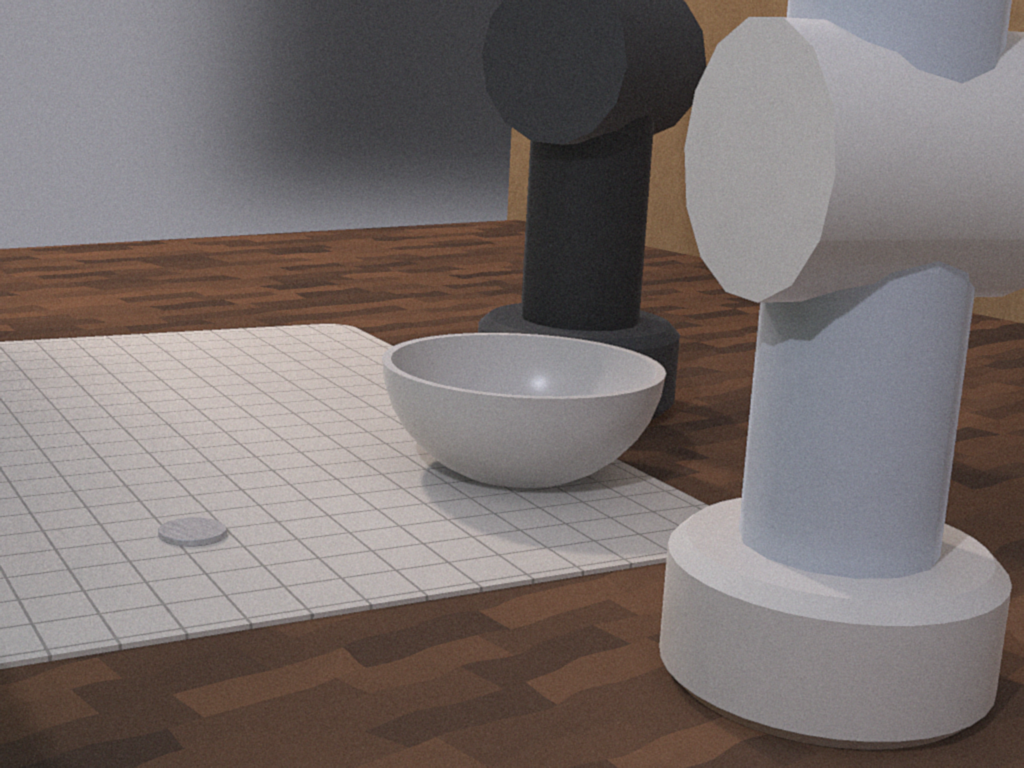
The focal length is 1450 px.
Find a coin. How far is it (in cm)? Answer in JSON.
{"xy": [192, 531], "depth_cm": 42.1}
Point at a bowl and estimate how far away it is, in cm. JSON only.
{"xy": [521, 423], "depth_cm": 45.2}
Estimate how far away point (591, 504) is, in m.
0.471
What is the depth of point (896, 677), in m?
0.312
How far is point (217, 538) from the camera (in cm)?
41.9
